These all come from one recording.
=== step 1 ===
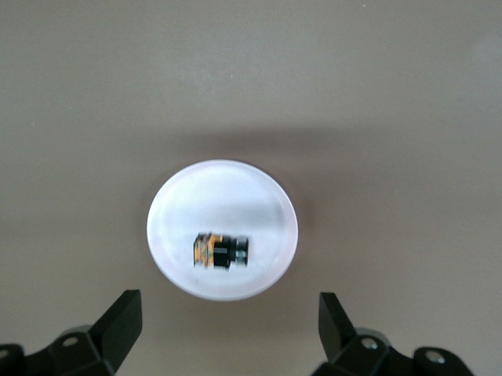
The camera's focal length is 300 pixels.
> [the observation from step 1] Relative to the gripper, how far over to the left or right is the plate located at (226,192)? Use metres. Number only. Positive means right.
-0.019
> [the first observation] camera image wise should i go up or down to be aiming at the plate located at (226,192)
up
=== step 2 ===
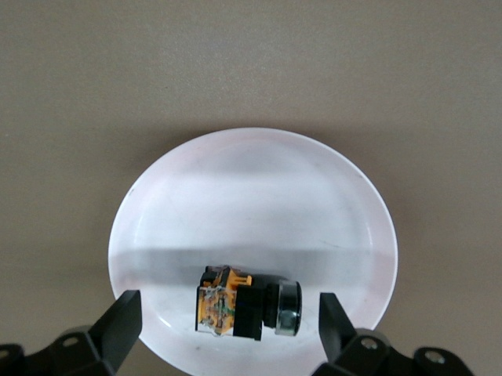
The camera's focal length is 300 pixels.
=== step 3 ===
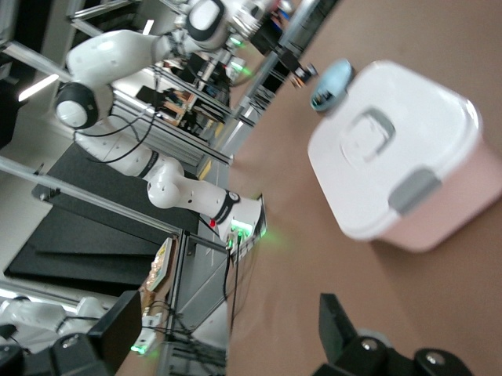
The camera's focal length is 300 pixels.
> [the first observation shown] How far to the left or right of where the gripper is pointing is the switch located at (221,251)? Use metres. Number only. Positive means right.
-0.026
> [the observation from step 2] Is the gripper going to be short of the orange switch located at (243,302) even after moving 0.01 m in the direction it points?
yes
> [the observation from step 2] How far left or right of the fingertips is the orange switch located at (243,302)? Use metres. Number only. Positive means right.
+0.005
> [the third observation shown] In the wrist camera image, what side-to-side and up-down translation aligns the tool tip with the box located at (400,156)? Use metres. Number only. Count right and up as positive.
(+0.223, +0.075)
